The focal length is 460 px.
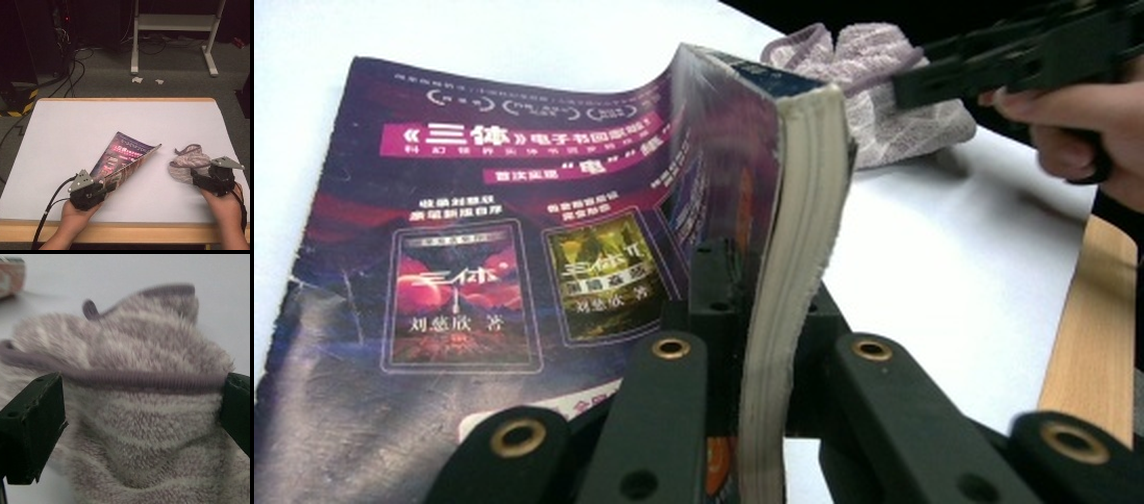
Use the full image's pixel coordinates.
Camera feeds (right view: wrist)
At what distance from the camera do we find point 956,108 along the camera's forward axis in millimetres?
314

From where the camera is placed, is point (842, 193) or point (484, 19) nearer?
point (842, 193)

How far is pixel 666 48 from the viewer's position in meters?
0.38

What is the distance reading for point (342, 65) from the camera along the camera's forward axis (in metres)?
0.24

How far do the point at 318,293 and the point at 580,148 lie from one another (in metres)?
0.13

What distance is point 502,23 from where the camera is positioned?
343mm

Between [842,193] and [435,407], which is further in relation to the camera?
[435,407]

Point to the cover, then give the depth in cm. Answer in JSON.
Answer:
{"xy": [464, 261], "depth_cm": 15.6}

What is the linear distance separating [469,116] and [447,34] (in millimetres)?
131

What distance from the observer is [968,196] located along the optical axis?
30.8 centimetres

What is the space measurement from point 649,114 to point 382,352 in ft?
0.60

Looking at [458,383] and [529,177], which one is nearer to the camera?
[458,383]

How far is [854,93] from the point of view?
0.28 m

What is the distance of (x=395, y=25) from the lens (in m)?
0.30

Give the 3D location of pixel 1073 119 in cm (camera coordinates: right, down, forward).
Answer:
(20.6, -7.4, 24.8)

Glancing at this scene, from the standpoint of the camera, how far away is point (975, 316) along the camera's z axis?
21.1 cm

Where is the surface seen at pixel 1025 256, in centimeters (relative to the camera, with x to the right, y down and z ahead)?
(19.1, 0.3, 26.5)

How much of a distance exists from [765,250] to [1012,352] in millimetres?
190
